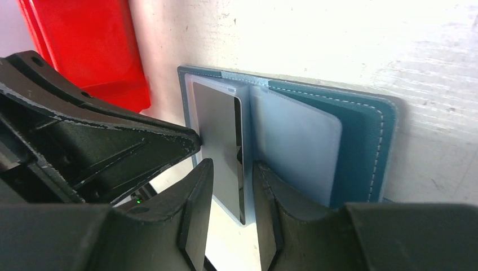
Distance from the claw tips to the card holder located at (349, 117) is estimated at 7.7 centimetres.
